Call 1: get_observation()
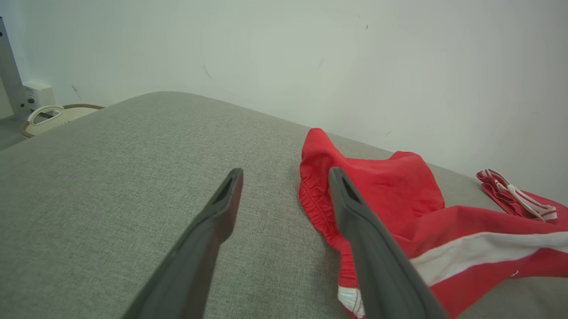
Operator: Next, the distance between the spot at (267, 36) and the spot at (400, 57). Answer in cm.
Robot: 33.5 cm.
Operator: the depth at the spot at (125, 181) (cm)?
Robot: 21.7 cm.
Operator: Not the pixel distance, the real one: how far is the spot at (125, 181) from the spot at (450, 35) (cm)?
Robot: 70.0 cm.
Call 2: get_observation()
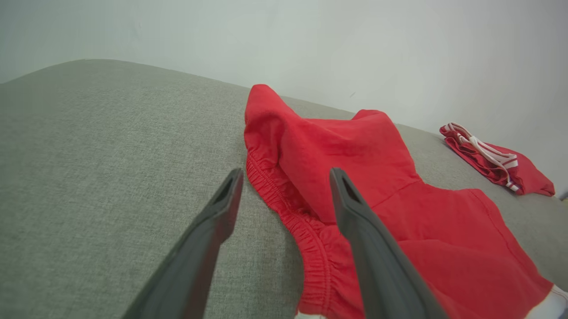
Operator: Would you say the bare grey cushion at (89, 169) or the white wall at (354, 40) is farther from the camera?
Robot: The white wall.
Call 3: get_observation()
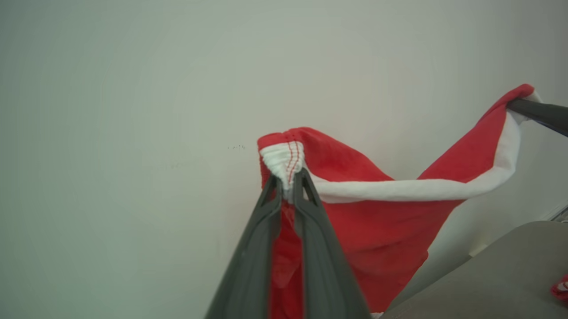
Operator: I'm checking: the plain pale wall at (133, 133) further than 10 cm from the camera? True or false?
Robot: True.
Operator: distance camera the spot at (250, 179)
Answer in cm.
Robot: 24.5 cm.
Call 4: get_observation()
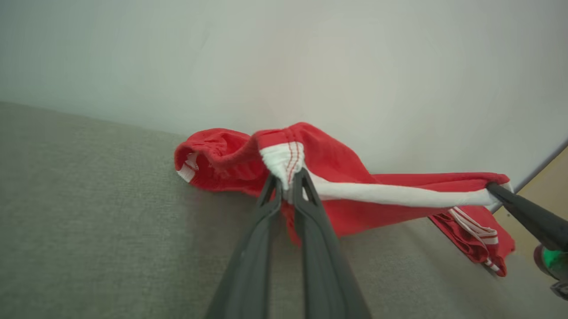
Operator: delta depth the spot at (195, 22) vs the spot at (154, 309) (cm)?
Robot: 19.0 cm.
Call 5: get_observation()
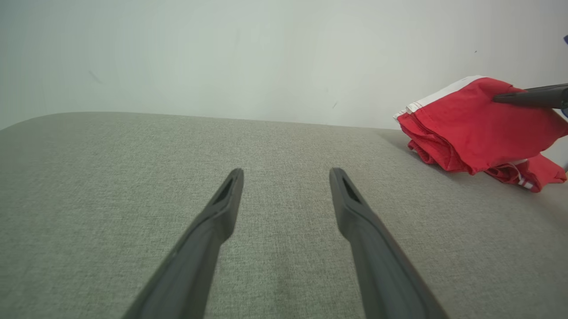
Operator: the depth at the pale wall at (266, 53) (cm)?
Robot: 47.3 cm.
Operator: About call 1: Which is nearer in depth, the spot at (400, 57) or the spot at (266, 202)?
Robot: The spot at (266, 202).
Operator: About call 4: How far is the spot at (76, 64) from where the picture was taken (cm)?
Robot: 31.0 cm.
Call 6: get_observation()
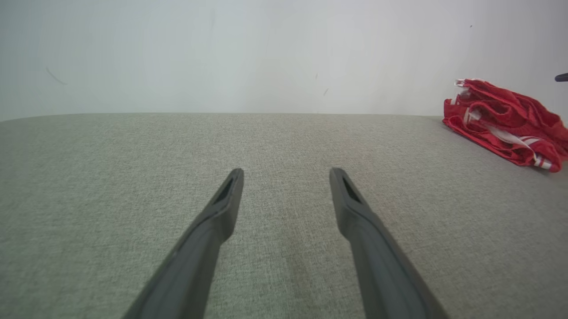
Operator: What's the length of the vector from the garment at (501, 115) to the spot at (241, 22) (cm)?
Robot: 44.9 cm.
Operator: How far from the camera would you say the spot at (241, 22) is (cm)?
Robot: 40.6 cm.
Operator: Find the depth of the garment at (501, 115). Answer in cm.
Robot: 28.9 cm.
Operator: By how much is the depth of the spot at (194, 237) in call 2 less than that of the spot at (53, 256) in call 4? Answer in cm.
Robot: 5.6 cm.
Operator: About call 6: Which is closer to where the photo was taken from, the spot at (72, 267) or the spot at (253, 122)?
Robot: The spot at (72, 267).
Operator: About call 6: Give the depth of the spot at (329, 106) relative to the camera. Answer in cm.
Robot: 54.0 cm.
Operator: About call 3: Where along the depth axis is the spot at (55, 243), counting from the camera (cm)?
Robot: 18.1 cm.
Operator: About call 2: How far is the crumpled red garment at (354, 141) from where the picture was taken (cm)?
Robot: 20.2 cm.
